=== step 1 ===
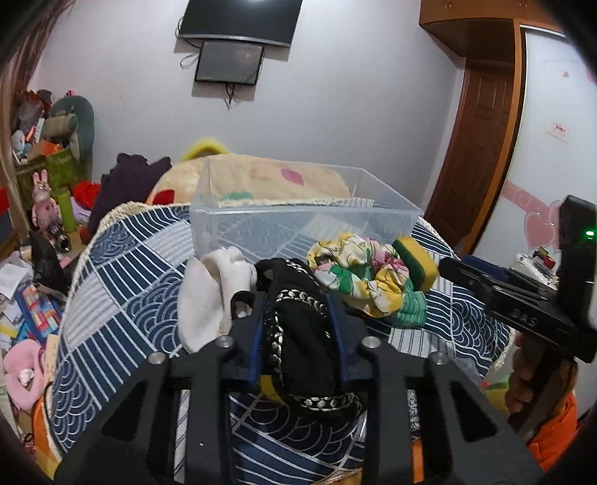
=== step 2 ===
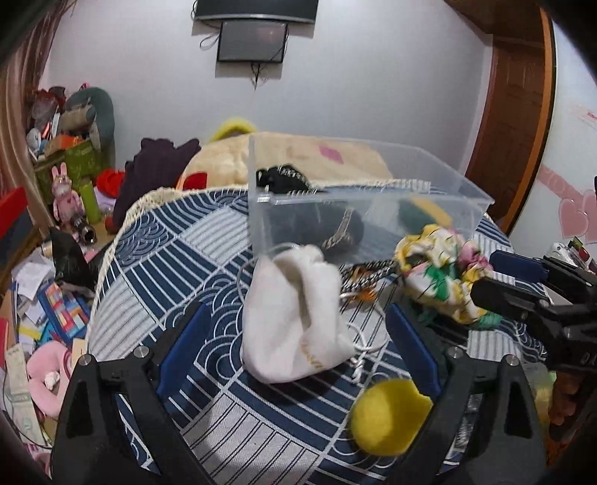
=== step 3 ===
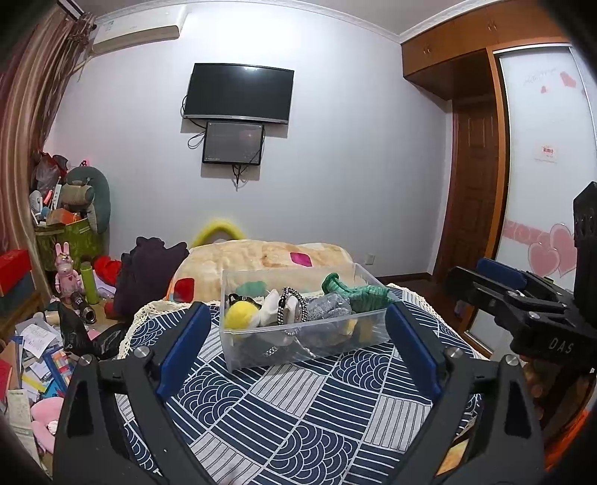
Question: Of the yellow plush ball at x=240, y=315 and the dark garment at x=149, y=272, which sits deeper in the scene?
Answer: the dark garment

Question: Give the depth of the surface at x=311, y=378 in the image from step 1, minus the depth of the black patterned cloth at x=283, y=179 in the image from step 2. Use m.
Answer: -0.124 meters

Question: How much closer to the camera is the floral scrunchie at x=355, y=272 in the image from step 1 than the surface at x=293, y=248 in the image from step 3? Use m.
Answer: 0.777 meters

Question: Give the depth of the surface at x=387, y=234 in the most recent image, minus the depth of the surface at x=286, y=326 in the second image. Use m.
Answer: 1.873 meters

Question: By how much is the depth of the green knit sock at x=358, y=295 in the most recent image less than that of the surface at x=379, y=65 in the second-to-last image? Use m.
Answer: 0.874 meters

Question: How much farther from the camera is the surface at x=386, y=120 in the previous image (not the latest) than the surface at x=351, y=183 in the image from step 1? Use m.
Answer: 1.078 meters

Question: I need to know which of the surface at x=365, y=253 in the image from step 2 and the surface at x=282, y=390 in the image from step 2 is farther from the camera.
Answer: the surface at x=365, y=253 in the image from step 2

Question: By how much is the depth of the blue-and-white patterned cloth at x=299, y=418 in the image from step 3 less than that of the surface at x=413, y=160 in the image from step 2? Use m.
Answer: 0.115 meters

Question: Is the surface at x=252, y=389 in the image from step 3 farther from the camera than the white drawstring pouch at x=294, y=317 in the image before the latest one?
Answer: yep

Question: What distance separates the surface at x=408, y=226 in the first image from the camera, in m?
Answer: 0.254 meters

